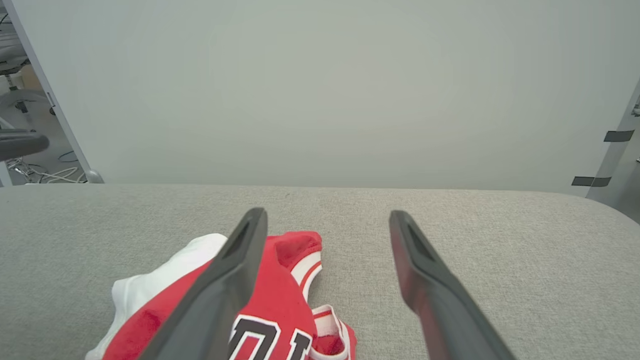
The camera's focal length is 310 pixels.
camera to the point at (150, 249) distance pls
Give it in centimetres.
33.4cm or so.
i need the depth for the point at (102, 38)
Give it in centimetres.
60.7cm, roughly.
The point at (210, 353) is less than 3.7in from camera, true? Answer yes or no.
yes
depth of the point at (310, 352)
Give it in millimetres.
I'd say 172mm.
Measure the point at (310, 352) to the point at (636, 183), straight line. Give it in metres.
Roughly 1.618m.
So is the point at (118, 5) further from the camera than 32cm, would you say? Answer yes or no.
yes
